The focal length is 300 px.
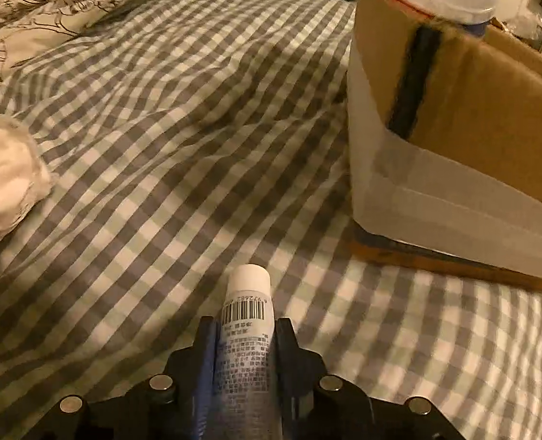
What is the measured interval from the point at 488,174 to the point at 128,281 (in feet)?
0.55

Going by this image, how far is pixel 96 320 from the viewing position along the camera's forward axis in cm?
12.3

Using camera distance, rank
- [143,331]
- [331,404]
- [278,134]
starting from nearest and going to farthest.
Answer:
[331,404]
[143,331]
[278,134]

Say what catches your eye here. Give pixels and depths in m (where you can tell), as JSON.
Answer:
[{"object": "open cardboard box", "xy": [487, 118]}, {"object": "barcode", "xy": [245, 306], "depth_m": 0.114}]

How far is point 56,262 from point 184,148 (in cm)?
10.7

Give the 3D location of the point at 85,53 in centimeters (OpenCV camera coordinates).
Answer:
(-17.4, -17.0, 21.6)

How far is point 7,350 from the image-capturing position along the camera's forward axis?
9.1 centimetres

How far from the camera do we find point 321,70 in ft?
0.82

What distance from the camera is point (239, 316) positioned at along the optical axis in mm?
111

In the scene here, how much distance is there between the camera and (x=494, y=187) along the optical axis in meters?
0.09

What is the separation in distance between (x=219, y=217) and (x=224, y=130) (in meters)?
0.08

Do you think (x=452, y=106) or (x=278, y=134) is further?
(x=278, y=134)

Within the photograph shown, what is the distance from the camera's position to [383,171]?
0.340 feet

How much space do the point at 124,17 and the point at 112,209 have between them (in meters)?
0.34

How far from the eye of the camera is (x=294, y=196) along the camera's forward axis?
0.18m

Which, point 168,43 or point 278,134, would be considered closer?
point 278,134

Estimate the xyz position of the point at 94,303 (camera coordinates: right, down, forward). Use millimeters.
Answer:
(-89, 41, 127)

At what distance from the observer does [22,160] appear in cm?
9.2
